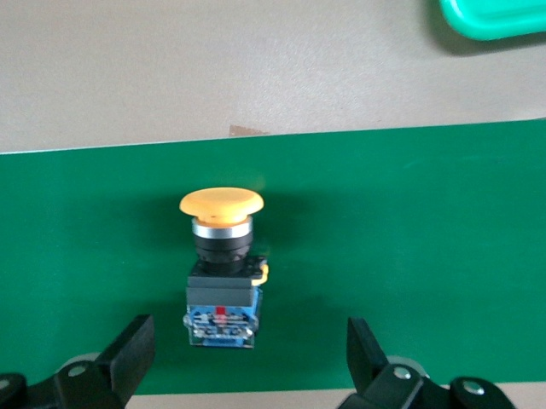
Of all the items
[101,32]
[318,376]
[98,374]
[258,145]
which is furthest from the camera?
[101,32]

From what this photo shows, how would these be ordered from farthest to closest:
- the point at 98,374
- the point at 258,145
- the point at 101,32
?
the point at 101,32 → the point at 258,145 → the point at 98,374

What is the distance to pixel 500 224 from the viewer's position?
0.173 meters

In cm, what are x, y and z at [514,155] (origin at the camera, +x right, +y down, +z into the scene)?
(12.2, -2.6, 16.7)

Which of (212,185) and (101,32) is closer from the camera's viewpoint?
(212,185)

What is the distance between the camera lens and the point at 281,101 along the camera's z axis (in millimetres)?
235

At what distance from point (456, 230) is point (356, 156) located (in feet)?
0.221

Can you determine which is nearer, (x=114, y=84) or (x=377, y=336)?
(x=377, y=336)

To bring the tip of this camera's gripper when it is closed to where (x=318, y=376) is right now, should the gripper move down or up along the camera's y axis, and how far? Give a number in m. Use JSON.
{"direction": "down", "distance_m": 0.038}

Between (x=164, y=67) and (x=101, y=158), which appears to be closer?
(x=101, y=158)

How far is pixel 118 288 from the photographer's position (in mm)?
183

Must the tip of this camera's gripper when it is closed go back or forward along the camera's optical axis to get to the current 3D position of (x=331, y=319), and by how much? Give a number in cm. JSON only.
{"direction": "forward", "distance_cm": 1.9}

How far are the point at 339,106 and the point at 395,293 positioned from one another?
13.2 cm

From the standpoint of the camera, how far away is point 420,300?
181mm

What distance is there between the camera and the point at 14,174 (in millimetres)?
172

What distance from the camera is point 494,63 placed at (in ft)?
0.741

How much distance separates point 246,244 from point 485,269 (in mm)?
130

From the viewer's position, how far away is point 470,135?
6.51 inches

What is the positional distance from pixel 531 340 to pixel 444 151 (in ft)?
0.392

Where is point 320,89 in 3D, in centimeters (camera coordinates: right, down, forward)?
(3.2, -8.2, 23.3)

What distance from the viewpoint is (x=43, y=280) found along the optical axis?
0.600 feet

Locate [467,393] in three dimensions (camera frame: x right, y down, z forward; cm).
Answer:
(5.5, 5.4, 9.4)

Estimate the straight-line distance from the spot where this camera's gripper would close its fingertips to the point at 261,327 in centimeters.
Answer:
2.3

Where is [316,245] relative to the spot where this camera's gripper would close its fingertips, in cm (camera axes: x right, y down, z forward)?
(3.3, -3.8, 1.3)

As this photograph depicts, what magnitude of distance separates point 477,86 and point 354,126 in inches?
3.51

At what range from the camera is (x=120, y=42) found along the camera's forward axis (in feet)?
0.756

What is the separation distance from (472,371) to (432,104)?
0.173m
